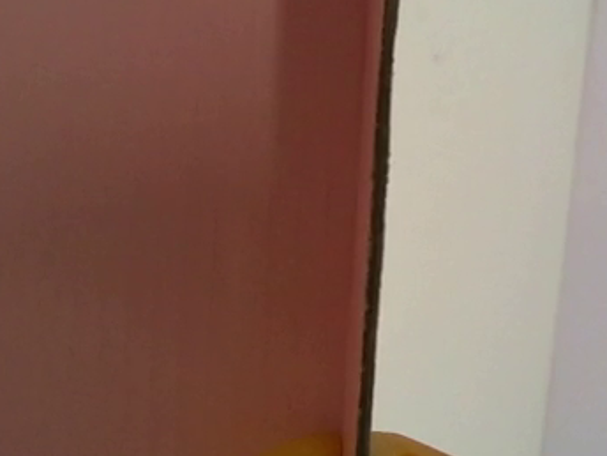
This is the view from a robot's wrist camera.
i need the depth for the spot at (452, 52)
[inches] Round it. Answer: approx. 12 inches
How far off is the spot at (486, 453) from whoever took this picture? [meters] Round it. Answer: approx. 0.46 meters
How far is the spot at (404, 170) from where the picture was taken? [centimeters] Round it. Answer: approx. 29 centimeters
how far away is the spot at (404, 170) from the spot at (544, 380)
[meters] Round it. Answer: approx. 0.33 meters
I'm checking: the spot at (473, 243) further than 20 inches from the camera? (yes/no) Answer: no
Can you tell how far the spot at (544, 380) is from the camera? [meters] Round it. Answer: approx. 0.55 meters
